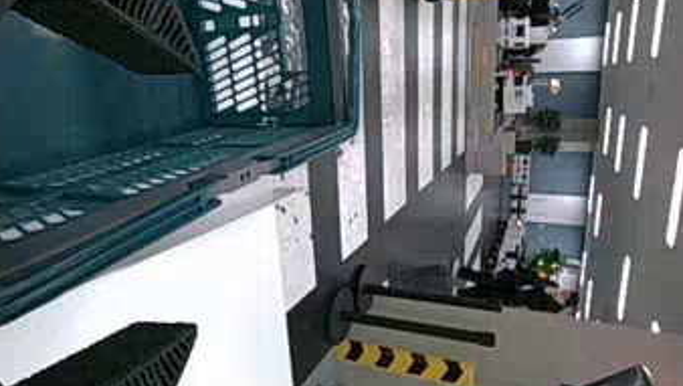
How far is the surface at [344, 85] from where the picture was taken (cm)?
About 35.5 cm

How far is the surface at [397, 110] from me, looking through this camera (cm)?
About 328.9 cm

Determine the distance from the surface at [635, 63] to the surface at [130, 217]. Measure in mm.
About 10089 mm

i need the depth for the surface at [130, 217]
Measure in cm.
About 18.3 cm

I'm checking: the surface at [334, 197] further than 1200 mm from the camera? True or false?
True

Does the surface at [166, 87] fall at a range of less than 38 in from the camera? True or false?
True

